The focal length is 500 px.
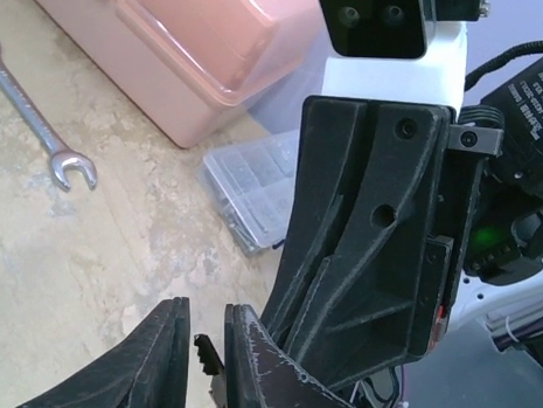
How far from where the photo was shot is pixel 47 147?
51.1cm

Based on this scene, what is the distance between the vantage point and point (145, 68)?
1.900ft

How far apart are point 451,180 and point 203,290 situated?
14.67 inches

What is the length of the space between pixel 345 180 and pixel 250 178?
1.405 ft

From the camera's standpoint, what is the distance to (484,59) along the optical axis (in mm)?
639

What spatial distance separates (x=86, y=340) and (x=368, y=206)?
1.104 feet

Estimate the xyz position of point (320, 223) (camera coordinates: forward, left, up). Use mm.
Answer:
(187, -18, -8)

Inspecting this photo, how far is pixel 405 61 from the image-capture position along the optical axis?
0.209m

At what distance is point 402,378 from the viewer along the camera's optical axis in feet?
2.053

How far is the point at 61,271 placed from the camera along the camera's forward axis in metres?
0.448

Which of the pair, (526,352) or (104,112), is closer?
(104,112)

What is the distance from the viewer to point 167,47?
0.546 m

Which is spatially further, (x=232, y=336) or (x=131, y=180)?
(x=131, y=180)

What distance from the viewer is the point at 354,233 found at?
0.592 feet

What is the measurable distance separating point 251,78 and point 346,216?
0.404m

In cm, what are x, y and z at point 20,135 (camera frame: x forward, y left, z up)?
(50.3, 26.0, 7.1)

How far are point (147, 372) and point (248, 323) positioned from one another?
34 millimetres

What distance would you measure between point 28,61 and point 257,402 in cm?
59.5

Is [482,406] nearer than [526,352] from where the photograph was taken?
Yes

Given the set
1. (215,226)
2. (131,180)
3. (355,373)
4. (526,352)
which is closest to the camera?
(355,373)

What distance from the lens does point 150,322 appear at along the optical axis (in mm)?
118

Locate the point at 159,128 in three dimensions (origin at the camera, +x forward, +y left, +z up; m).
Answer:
(0.625, 0.141, 0.094)

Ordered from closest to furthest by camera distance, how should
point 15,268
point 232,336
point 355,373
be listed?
point 232,336 → point 355,373 → point 15,268
